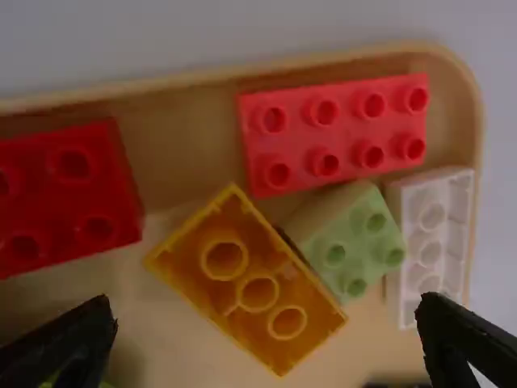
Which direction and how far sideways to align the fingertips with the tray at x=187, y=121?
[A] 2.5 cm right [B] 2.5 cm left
[B]
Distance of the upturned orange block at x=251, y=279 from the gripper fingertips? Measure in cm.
1.1 cm
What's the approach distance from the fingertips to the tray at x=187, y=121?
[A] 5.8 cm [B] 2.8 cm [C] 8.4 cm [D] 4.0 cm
[B]
